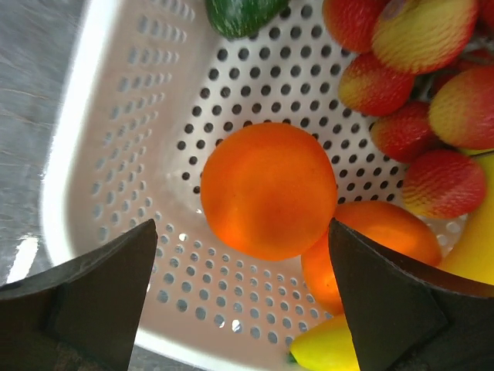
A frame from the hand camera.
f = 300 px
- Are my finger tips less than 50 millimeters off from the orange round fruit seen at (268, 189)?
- Yes
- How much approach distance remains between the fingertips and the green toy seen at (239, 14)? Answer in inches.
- 2.5 inches
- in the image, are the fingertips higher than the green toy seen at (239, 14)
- No
